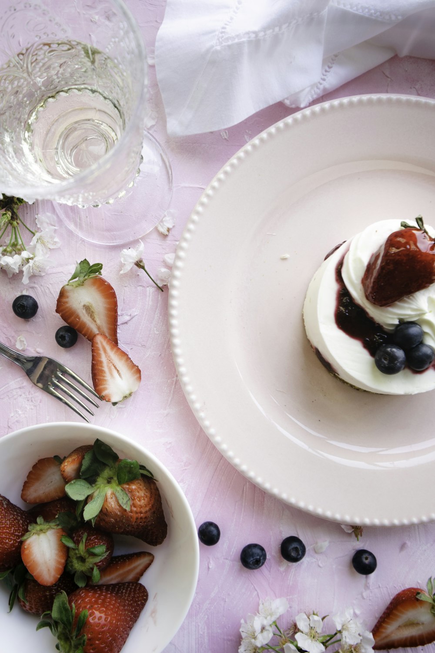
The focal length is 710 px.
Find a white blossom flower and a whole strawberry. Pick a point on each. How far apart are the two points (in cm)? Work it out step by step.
White blossom flower: at (348, 627), depth ≈ 42.7 cm
Whole strawberry: at (119, 496), depth ≈ 38.9 cm
Difference across the image ≈ 16.0 cm
Depth difference = 42.7 - 38.9 = 3.8 cm
Distance = sqrt(difference across the image^2 + depth difference^2) = sqrt(16.0^2 + 3.8^2) = 16.4 cm
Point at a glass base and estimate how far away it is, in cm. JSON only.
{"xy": [128, 204], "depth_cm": 44.0}
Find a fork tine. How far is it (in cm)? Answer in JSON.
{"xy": [66, 402], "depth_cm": 43.0}
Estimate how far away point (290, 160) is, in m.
0.43
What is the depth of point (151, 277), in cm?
43.9
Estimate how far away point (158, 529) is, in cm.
40.7
